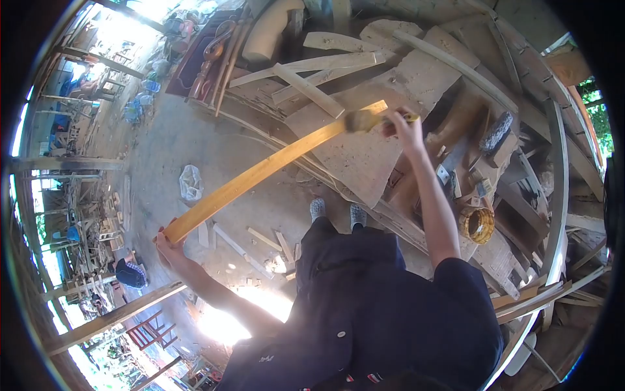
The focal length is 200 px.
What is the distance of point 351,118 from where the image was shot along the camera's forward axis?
506 millimetres

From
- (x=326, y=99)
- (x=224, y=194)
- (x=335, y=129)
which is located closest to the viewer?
(x=224, y=194)

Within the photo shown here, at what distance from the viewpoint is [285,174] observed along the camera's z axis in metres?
1.61

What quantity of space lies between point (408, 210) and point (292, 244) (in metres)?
1.14

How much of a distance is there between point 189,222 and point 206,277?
12.0 centimetres

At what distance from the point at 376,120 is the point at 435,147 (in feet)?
0.98

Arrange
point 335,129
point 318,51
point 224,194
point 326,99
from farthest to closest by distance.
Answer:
point 318,51 → point 326,99 → point 335,129 → point 224,194

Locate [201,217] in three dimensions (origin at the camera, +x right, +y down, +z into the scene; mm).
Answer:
(-226, 31, 359)

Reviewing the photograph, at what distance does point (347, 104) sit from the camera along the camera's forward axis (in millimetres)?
666

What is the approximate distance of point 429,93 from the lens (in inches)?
22.80

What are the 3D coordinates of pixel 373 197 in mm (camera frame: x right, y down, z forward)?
(209, -16, 671)

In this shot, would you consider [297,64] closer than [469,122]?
No

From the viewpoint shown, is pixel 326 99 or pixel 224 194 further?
pixel 326 99

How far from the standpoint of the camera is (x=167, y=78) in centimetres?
190.1

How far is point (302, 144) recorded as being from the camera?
1.527ft

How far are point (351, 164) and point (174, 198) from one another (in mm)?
2110

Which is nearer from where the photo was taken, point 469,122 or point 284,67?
point 469,122

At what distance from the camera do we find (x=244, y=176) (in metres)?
0.41

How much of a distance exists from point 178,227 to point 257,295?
5.424ft

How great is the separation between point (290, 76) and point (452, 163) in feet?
2.35

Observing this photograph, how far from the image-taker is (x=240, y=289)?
1.75m

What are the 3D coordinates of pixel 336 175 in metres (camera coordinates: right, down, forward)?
(0.083, -0.094, 0.701)

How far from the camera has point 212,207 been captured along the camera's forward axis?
370 millimetres
